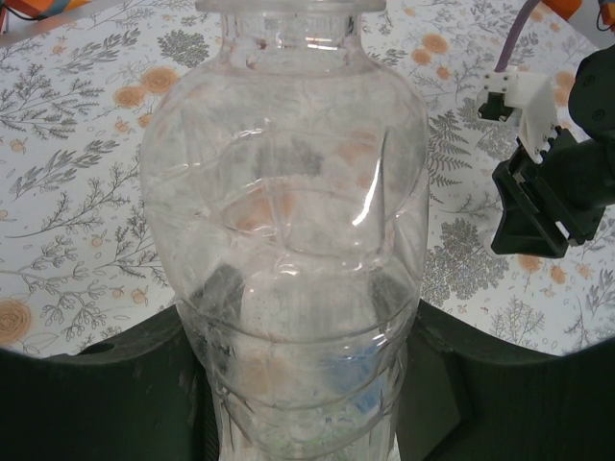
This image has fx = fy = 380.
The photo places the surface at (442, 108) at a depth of 0.502 m.
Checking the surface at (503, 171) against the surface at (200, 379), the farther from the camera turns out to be the surface at (503, 171).
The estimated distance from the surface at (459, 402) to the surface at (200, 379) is 0.064 m.
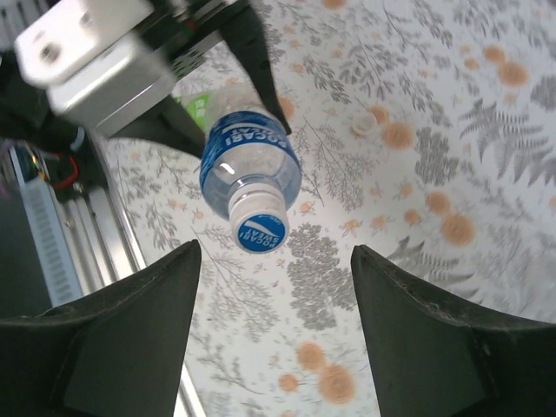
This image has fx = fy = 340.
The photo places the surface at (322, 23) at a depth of 0.538 m.
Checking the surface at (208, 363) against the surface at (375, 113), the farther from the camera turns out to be the surface at (375, 113).
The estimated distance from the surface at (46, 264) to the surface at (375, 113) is 0.497 m.
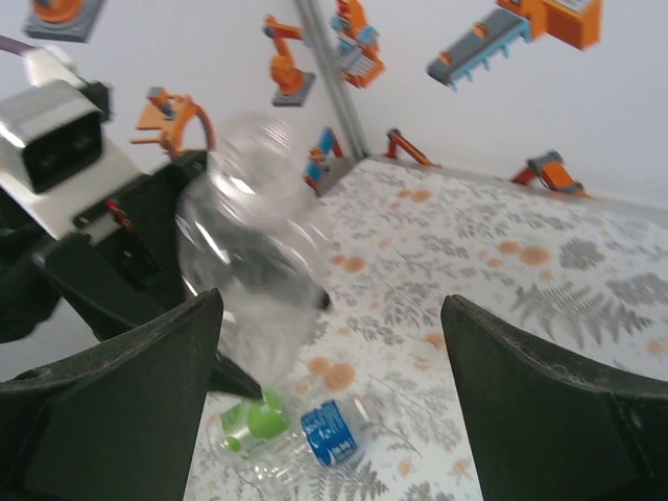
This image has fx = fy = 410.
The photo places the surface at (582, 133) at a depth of 0.622 m.
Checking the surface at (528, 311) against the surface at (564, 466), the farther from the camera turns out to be the surface at (528, 311).
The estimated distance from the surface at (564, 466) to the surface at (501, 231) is 0.648 m.
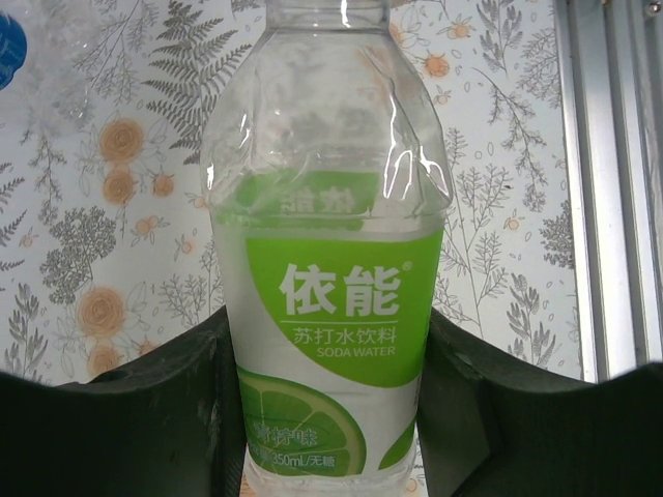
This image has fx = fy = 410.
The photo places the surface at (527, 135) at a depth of 0.327 m.
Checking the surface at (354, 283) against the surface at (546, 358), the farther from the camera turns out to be the surface at (546, 358).
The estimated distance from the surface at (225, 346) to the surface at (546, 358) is 0.285 m.
